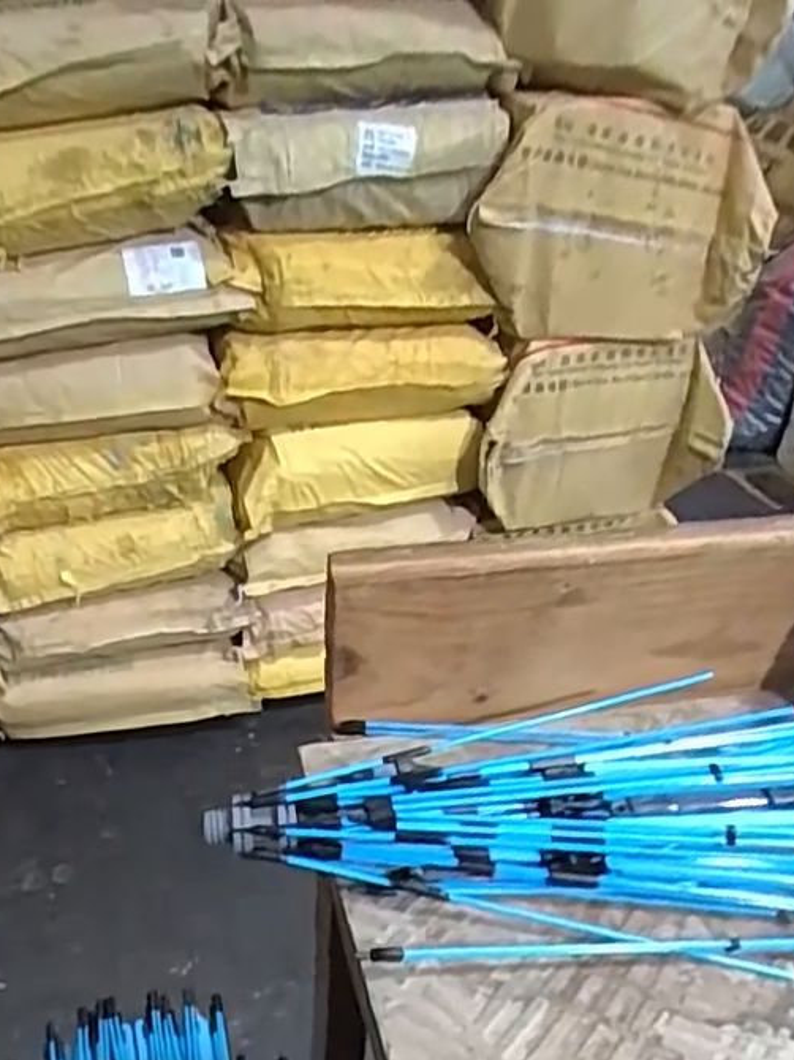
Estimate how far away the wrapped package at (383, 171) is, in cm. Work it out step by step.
Edge pixels: (233, 173), (501, 156)
True size ≈ 35.7 cm
Apparent size = √((501 - 233)² + (173 - 156)²) = 269 px
Focal length ≈ 930 px
Depth = focal length · true size / apparent size = 930 · 35.7 / 269 = 123.4 cm
